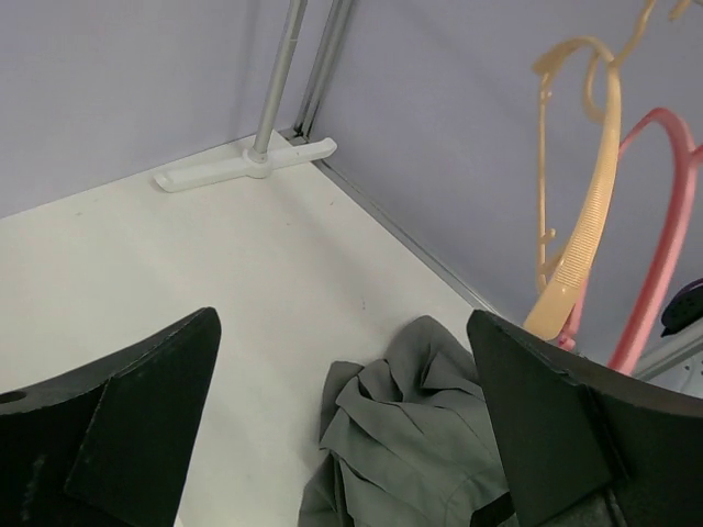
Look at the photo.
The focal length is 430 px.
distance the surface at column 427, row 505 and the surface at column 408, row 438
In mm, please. 77 millimeters
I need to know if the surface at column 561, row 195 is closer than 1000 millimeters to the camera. Yep
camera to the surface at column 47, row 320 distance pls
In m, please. 0.507 meters
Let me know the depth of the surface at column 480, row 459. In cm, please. 48.3 centimeters
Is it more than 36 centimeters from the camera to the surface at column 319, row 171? Yep
